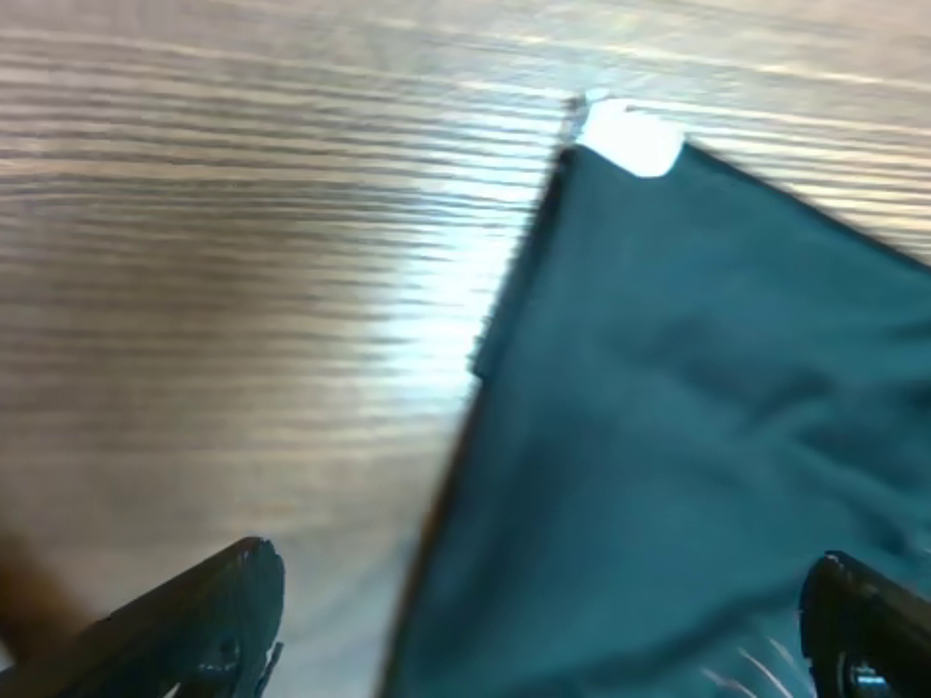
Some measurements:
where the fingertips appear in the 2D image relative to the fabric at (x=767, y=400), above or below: Below.
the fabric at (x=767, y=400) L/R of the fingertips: Right.
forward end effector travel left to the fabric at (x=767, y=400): 9.3 centimeters.
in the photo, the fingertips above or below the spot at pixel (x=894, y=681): Above.
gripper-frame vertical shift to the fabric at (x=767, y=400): 2.4 centimeters down.
